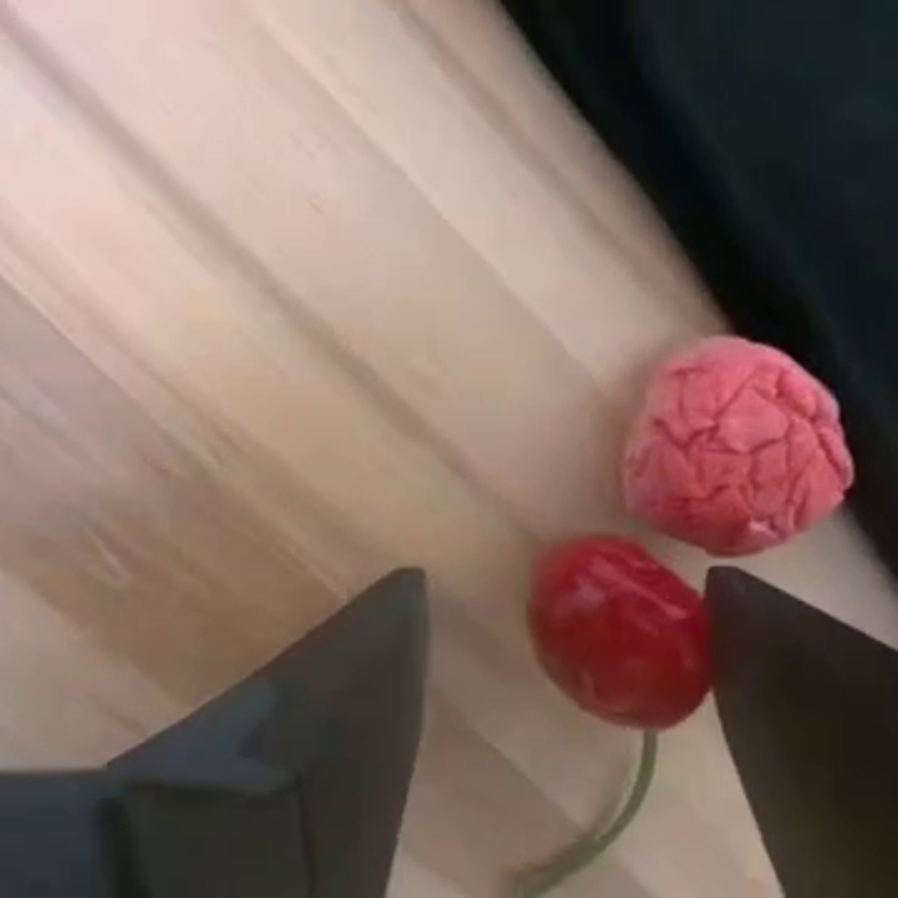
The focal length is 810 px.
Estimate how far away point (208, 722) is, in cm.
6.4
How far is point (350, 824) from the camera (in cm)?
6.9
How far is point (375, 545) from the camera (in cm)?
11.1
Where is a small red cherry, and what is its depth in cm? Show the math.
Position in the image: (614, 609)
Edge pixels: (619, 537), (619, 724)
Span in pixels = 724 − 537 = 187 px
Physical span ≈ 2.4 cm
Distance from the camera = focal length × physical span / span in pixels = 810 × 2.4 / 187 = 10.4 cm
